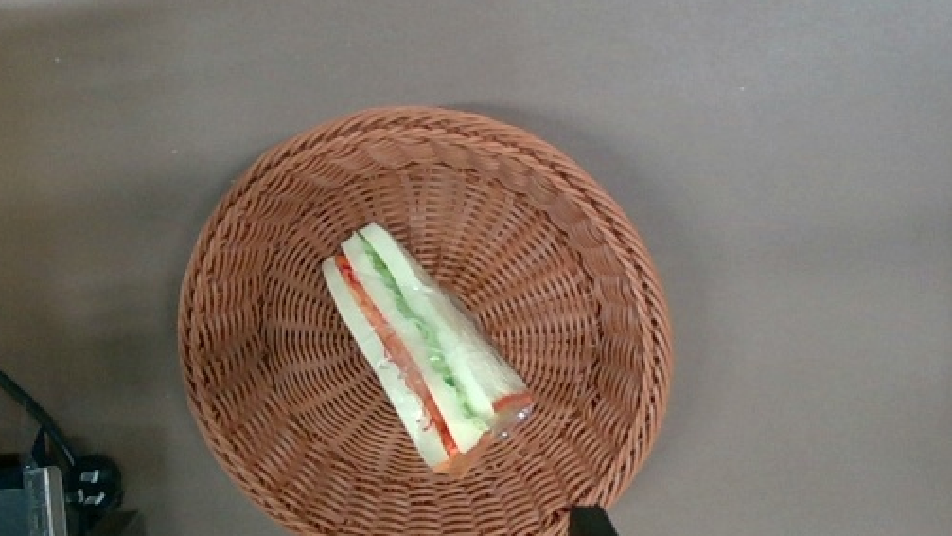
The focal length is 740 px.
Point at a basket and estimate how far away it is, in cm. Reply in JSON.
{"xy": [265, 425], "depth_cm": 47.8}
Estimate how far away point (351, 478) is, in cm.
49.3
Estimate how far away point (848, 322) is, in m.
0.458
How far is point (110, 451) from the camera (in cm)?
52.4
